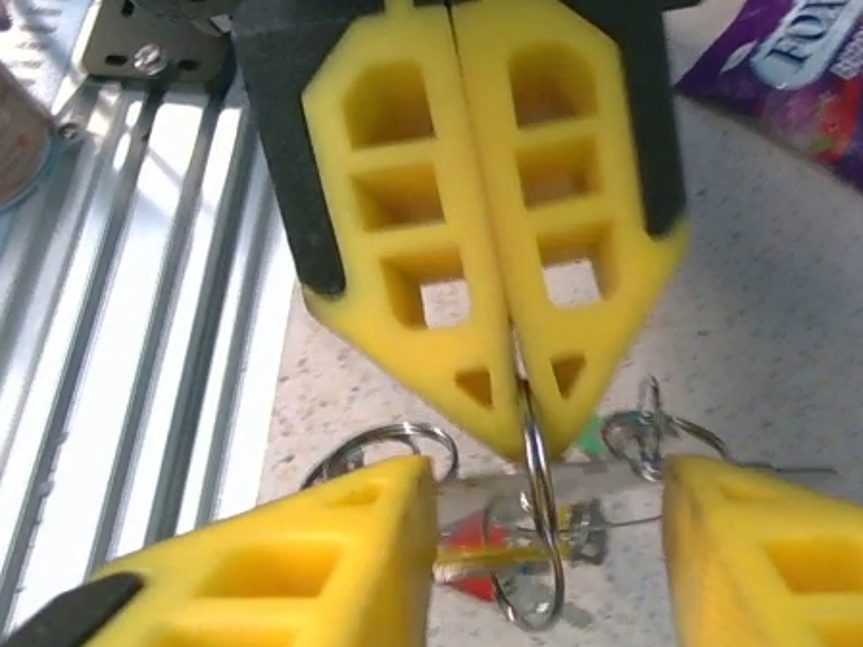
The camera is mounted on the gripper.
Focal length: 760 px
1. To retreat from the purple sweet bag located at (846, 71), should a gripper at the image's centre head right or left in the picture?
left
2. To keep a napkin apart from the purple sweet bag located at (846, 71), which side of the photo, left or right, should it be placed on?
left
